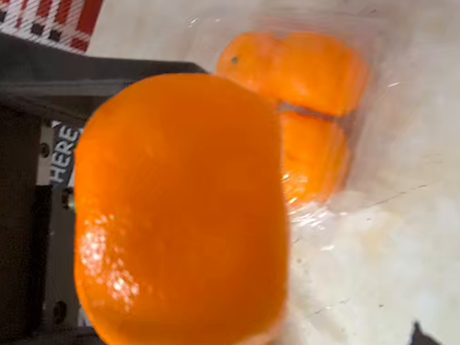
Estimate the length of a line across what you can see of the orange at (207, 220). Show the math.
Real size ≈ 4.6 cm
Edge pixels: (77, 220), (287, 220)
Apparent size = 287 − 77 = 210 px
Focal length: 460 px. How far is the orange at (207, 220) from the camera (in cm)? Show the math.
Distance from the camera = focal length × real size / apparent size = 460 × 4.6 / 210 = 10.1 cm
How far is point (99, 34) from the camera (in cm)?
75.0
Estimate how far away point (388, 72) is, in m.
0.365
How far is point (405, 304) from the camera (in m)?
0.322
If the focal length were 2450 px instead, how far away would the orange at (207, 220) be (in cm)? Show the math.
Distance from the camera = focal length × real size / apparent size = 2450 × 4.6 / 210 = 53.7 cm
